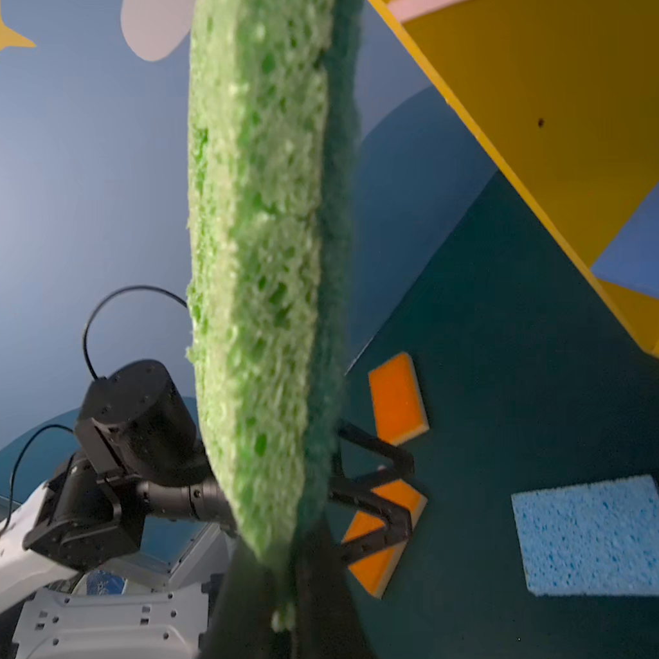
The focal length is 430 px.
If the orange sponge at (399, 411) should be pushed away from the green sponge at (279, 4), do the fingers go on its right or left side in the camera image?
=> Left.
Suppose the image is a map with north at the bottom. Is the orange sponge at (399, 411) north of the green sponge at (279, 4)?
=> Yes.
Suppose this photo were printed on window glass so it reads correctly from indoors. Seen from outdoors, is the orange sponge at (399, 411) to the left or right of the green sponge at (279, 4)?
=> Left.
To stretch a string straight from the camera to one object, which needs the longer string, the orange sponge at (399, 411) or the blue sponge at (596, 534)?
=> The orange sponge.
